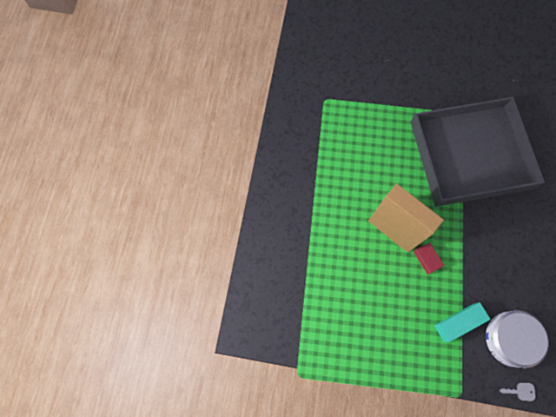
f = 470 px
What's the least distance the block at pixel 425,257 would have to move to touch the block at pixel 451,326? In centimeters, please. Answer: 7 centimetres
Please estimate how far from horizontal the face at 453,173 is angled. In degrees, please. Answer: 0°
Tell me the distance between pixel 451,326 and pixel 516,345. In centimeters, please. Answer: 10 centimetres
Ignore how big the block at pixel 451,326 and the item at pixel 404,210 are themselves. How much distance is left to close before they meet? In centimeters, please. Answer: 12 centimetres
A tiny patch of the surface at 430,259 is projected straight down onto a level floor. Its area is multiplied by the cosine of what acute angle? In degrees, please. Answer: 0°
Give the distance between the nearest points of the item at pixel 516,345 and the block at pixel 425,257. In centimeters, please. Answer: 11 centimetres
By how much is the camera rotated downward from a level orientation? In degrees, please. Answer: 73°
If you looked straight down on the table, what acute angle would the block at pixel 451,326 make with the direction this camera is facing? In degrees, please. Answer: 62°
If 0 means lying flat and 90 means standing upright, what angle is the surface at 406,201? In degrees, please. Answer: 0°
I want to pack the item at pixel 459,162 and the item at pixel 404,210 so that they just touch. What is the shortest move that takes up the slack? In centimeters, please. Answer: 7 centimetres
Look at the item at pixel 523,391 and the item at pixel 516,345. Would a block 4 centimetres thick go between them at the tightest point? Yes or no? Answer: no
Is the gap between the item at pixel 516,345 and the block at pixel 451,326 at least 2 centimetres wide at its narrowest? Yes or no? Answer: no
